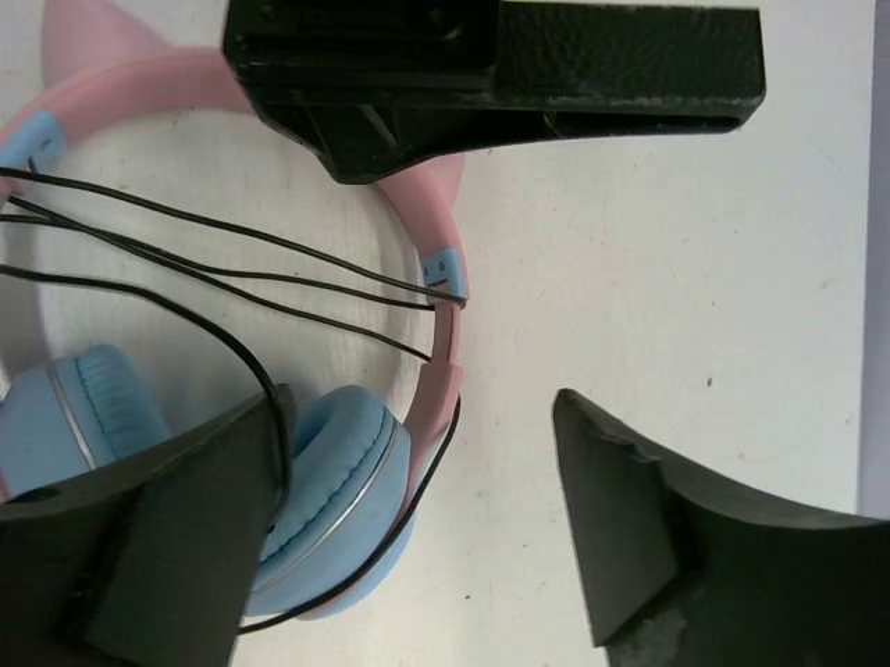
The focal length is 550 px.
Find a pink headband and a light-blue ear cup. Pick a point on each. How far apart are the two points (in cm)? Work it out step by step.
Pink headband: pixel (118, 75), depth ≈ 17.7 cm
Light-blue ear cup: pixel (351, 443), depth ≈ 18.4 cm
Gap in the image plane ≈ 14.3 cm
Depth gap = 18.4 − 17.7 = 0.7 cm
Straight-line distance = √(gap in the image plane² + depth gap²) = √(14.3² + 0.7²) = 14.3 cm
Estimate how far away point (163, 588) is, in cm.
8.1
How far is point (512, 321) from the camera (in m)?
0.295
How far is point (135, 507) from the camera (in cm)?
7.3
